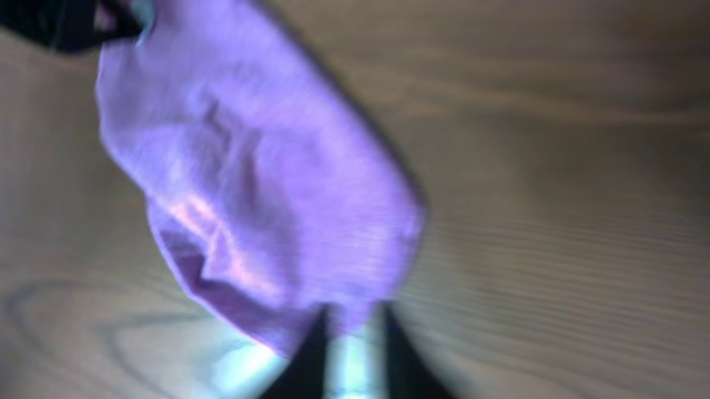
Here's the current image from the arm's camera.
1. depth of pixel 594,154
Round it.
23 centimeters
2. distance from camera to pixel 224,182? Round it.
27 centimeters
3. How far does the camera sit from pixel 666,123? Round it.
22 centimeters
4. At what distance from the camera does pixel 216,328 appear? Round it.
28 centimeters
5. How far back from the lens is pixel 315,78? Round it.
27 centimeters
